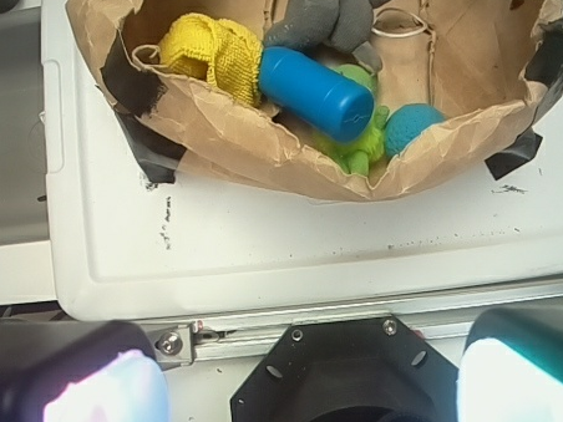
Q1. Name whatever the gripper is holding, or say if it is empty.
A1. Nothing, it is empty

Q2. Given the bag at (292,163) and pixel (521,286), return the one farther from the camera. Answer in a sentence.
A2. Pixel (521,286), it's more distant.

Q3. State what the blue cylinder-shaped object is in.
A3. An open brown paper bag

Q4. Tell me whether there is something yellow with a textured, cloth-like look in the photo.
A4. Yes, there is a yellow, textured, cloth-like item.

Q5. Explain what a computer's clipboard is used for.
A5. It temporarily holds copied or cut data so that it can be pasted elsewhere.

